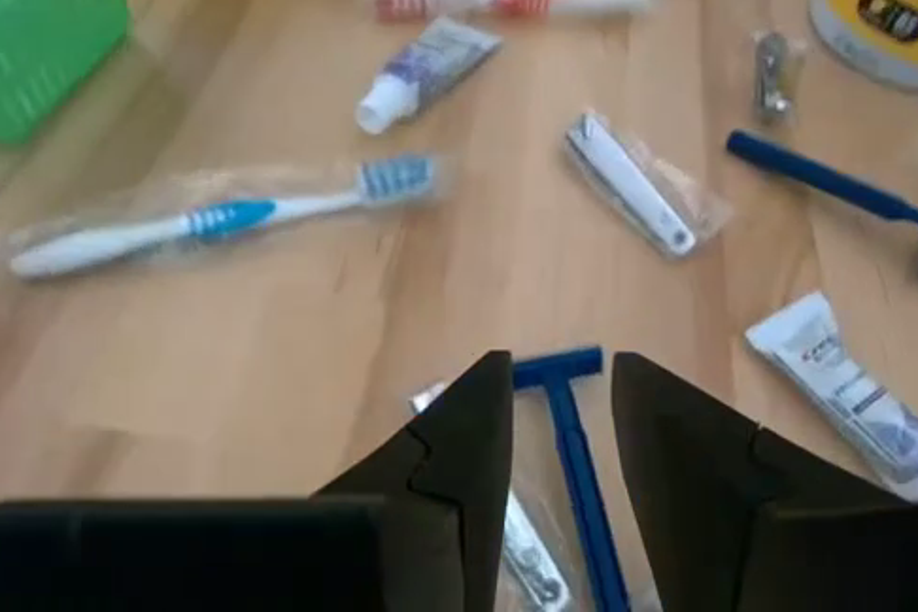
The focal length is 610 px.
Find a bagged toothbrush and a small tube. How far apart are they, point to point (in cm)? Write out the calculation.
Bagged toothbrush: pixel (212, 220), depth ≈ 23.5 cm
Small tube: pixel (425, 74), depth ≈ 28.7 cm
Offset in the image plane ≈ 10.5 cm
Depth offset = 28.7 - 23.5 = 5.2 cm
Total distance = √(offset in the image plane² + depth offset²) = √(10.5² + 5.2²) = 11.7 cm
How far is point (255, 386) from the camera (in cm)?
21.3
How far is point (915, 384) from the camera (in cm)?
24.9
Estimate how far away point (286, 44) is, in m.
0.31
